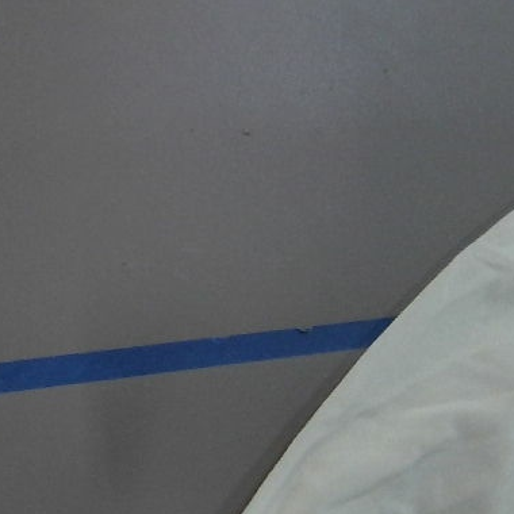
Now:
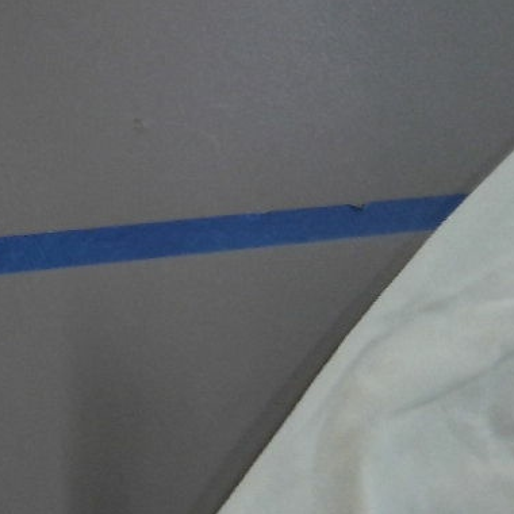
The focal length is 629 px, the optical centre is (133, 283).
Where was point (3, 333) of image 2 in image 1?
[14, 441]
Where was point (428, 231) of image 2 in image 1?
[361, 350]
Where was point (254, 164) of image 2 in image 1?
[218, 296]
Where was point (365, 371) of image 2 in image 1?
[310, 469]
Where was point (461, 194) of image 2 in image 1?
[389, 318]
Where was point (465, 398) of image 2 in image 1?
[393, 490]
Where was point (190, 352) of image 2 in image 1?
[166, 454]
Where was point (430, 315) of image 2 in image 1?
[363, 421]
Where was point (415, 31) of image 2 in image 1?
[350, 184]
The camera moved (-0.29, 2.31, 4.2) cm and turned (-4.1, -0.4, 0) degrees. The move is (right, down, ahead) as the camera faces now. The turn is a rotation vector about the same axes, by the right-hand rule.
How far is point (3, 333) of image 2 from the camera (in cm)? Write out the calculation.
Match in image 1: (14, 441)
Lens distortion: small
With the camera's turn undone = (14, 441) rotated by (4.1, 0.4, 0) degrees = (20, 394)
Parallax in y = 394 - 333 = 61 px
Pixels from centre = 394 - 283 = 111 px
Depth = (focal length * move down - pixels from centre * move ahead) / parallax = (629 * 2.31 - 111 * 4.2) / 61 = (1452.99 - 466.2) / 61 = 986.79 / 61 = 16.2 cm
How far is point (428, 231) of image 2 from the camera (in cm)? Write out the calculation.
Match in image 1: (361, 350)
Lens distortion: small
With the camera's turn undone = (361, 350) rotated by (4.1, 0.4, 0) degrees = (365, 305)
Parallax in y = 305 - 231 = 74 px
Pixels from centre = 305 - 283 = 22 px
Depth = (focal length * move down - pixels from centre * move ahead) / parallax = (629 * 2.31 - 22 * 4.2) / 74 = (1452.99 - 92.4) / 74 = 1360.59 / 74 = 18.4 cm
